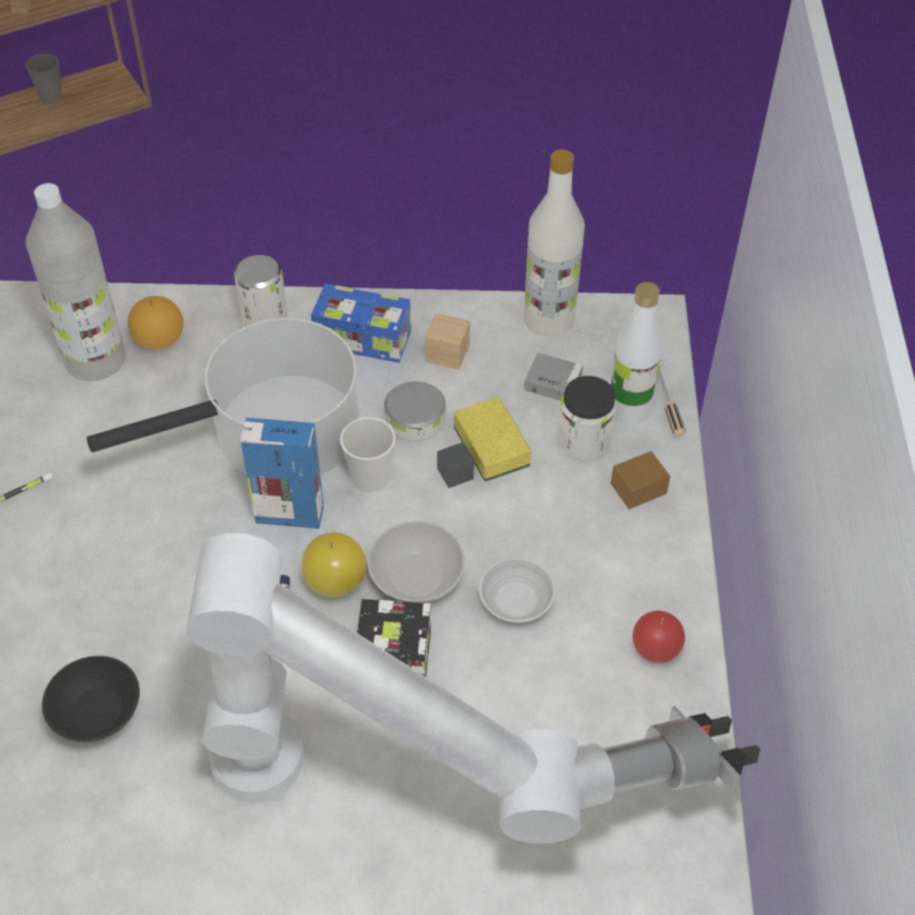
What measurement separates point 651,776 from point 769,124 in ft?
2.90

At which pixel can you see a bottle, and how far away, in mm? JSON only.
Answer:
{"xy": [638, 359], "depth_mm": 1817}

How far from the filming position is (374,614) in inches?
64.84

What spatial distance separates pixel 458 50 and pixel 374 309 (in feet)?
6.26

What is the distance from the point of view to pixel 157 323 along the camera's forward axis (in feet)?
6.41

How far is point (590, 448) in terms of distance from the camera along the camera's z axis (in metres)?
1.86

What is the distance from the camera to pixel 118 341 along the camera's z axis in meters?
1.96

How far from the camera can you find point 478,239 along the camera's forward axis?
3.20m

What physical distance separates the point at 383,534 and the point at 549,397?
34.8 cm

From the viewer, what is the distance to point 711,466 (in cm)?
220.2

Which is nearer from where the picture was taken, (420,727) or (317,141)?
(420,727)

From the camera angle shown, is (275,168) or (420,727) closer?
(420,727)

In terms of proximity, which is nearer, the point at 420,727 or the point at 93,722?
the point at 420,727

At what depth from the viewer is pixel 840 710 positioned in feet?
4.62

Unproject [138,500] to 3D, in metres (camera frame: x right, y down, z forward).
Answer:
(-0.424, 0.057, 1.836)

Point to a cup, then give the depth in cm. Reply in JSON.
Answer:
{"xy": [369, 446], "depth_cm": 185.2}

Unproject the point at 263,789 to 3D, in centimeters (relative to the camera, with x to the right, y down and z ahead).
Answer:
(-21.6, 37.1, 154.4)

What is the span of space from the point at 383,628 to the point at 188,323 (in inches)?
25.51

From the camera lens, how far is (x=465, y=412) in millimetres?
1888
